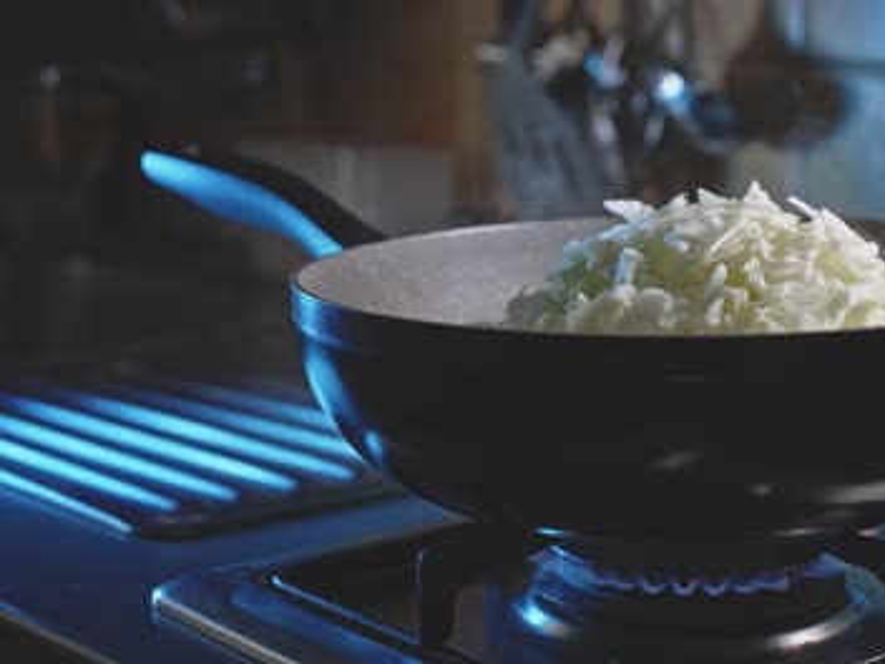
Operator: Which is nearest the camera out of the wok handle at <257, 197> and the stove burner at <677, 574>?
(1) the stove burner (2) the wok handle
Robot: 1
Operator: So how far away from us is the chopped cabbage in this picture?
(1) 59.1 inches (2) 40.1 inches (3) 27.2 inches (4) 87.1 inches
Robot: 2
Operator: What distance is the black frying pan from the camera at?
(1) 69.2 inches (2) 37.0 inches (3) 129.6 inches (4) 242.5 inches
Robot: 2
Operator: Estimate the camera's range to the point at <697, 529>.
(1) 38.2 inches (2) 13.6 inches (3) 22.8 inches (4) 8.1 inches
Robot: 1
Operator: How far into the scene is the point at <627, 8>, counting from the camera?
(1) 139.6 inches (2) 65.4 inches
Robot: 2
